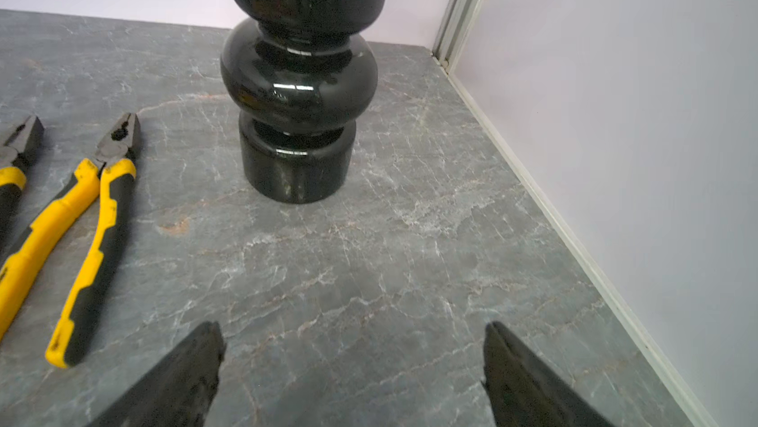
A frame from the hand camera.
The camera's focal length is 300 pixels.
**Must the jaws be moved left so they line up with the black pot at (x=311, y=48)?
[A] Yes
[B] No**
[A] Yes

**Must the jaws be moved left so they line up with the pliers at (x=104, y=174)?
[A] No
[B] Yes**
[B] Yes

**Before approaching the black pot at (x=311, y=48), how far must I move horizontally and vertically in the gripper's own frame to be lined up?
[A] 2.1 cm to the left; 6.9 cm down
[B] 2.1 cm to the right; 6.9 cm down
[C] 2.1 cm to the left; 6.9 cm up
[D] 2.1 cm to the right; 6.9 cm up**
[C] 2.1 cm to the left; 6.9 cm up

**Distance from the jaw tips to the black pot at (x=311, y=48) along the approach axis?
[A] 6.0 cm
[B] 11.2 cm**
[B] 11.2 cm

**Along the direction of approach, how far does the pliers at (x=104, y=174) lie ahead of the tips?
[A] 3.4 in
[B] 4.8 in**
[B] 4.8 in

